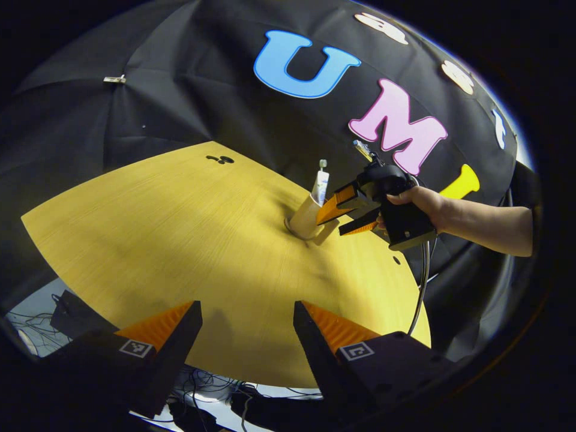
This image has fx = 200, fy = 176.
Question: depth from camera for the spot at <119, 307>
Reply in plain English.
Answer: The camera is separated from the spot at <119, 307> by 0.123 m.

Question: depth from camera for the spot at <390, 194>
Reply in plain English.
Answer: The camera is separated from the spot at <390, 194> by 0.284 m.

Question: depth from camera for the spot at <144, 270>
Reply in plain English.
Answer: The camera is separated from the spot at <144, 270> by 0.182 m.

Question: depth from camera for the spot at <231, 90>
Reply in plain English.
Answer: The camera is separated from the spot at <231, 90> by 0.541 m.

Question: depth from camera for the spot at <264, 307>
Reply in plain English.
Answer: The camera is separated from the spot at <264, 307> by 0.250 m.

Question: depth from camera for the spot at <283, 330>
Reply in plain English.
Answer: The camera is separated from the spot at <283, 330> by 0.231 m.

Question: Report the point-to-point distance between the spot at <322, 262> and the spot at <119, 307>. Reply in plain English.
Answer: The straight-line distance between the spot at <322, 262> and the spot at <119, 307> is 0.404 m.

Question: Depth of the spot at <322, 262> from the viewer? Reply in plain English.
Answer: Relative to the camera, the spot at <322, 262> sits at a depth of 0.434 m.

